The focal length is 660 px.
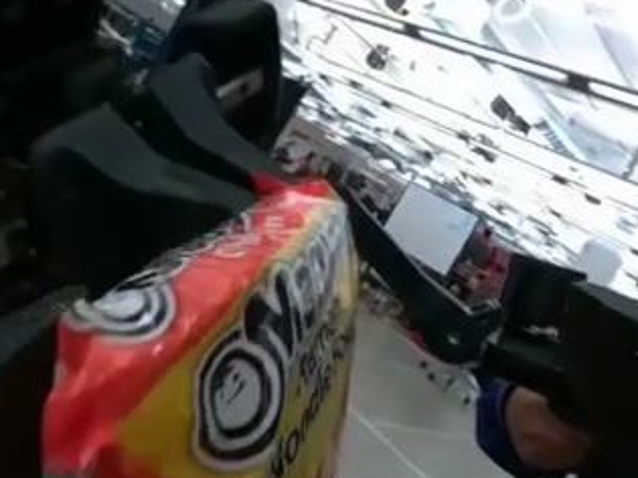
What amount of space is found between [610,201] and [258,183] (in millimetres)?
5222

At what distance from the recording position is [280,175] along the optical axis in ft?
0.585

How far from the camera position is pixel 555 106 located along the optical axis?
5.013 meters

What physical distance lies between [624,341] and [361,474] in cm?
327.1

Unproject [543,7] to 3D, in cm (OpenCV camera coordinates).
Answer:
(168.3, -174.8, 495.6)

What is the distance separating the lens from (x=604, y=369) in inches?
3.93

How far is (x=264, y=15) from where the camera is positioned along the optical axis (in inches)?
9.62

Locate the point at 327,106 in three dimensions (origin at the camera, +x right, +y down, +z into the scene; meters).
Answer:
(0.058, -1.095, 5.373)

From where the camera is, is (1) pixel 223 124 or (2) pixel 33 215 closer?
(2) pixel 33 215

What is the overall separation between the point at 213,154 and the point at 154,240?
29mm

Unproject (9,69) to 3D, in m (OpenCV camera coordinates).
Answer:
(-0.091, -0.050, 0.183)

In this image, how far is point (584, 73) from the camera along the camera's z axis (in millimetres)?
4873

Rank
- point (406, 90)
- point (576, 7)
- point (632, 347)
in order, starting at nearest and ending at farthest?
point (632, 347)
point (576, 7)
point (406, 90)

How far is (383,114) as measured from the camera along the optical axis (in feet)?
17.315

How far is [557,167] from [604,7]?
1.166m

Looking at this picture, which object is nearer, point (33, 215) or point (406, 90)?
point (33, 215)

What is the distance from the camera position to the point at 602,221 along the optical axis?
4.966m

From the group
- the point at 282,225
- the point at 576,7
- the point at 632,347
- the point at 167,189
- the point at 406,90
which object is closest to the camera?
the point at 632,347

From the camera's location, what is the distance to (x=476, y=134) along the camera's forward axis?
203.32 inches

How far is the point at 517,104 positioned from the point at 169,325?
5413mm

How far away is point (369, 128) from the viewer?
530.1cm

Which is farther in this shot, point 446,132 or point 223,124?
point 446,132

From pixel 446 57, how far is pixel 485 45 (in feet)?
1.001
